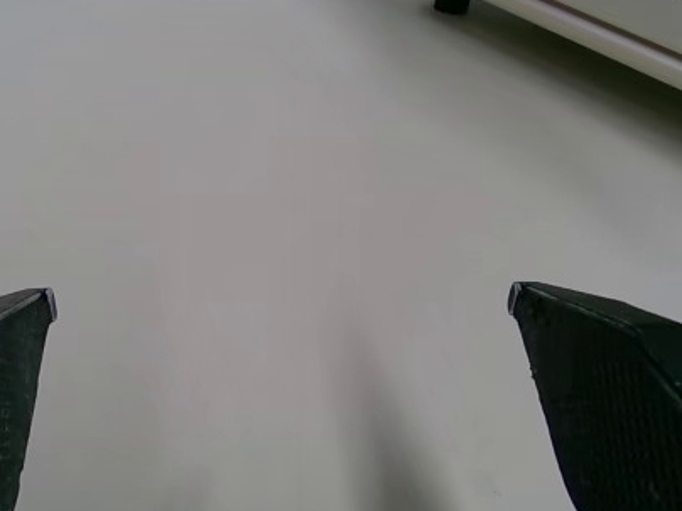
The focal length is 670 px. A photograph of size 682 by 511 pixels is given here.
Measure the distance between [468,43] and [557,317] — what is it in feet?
0.804

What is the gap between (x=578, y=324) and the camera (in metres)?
0.090

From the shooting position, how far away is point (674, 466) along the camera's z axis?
7.0cm

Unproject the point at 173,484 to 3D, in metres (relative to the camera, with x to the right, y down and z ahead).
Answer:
(-0.031, 0.042, 0.119)

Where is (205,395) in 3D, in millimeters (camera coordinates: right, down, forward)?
(-28, 29, 136)

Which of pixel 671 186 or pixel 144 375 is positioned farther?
pixel 671 186

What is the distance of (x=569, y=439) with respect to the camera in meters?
0.090

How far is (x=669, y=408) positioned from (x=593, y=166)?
181mm

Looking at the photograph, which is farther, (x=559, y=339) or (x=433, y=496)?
(x=433, y=496)

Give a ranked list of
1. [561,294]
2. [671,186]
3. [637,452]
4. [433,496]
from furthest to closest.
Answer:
[671,186] → [433,496] → [561,294] → [637,452]

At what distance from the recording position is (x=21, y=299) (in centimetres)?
8.6

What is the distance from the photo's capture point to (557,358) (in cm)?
9.5

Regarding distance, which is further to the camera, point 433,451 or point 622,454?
point 433,451

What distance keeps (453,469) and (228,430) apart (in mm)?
45

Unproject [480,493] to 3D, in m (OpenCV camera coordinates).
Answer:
(0.026, 0.045, 0.129)

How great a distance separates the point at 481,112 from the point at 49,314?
20.2cm

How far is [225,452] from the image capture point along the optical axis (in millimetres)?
127

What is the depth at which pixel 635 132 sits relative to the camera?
264 mm

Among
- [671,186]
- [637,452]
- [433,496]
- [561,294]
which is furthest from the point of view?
[671,186]

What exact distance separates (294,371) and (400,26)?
22.4 centimetres

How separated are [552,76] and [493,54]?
1.10 inches

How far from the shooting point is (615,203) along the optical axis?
0.220 metres

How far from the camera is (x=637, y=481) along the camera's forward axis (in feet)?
0.248
